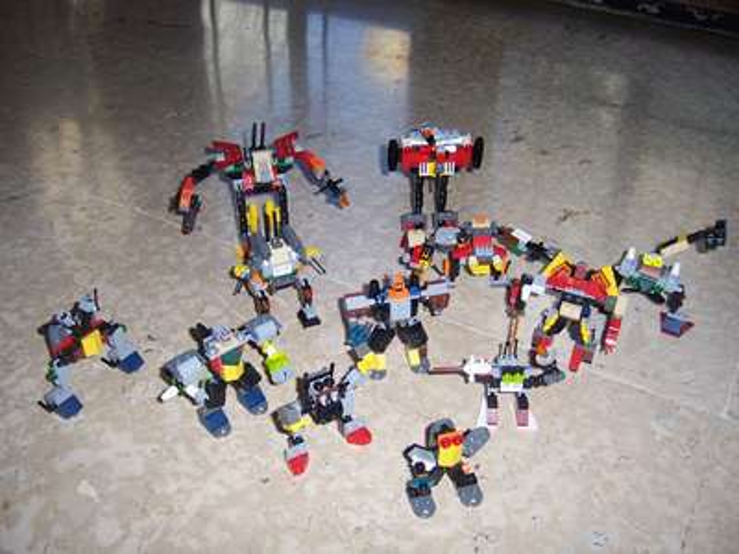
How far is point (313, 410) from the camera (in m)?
0.518
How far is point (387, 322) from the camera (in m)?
0.569
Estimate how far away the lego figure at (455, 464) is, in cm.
51.1
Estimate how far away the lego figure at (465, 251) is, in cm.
66.1
